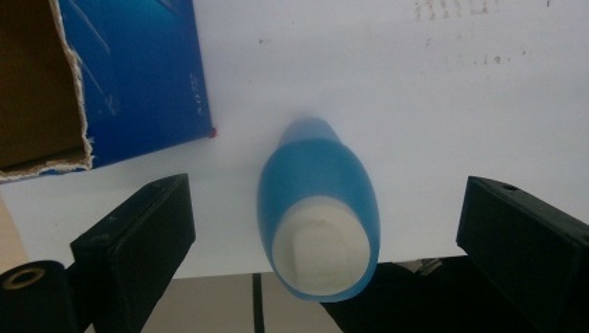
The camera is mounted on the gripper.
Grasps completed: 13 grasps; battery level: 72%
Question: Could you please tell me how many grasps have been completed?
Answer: 13 grasps

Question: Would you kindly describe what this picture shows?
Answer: A blue object with a whitish top sits on a white surface between two black gripper jaws, with an open blue cardboard box at the upper left.

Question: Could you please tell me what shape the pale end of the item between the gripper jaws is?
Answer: Roughly round

Question: Between pixel x=216, y=179 and pixel x=531, y=121, what's the distance in m?
Answer: roughly 0.302 m

Question: Report the point-to-point distance between pixel x=574, y=43 and the blue cardboard box at x=131, y=77. Answer in m.
Answer: About 0.357 m, straight-line.

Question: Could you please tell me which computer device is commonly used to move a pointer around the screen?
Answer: A mouse

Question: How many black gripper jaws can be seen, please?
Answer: There are two black gripper jaws.

Question: How far back from the lens is pixel x=229, y=255 in m?
Answer: Maybe 0.302 m.

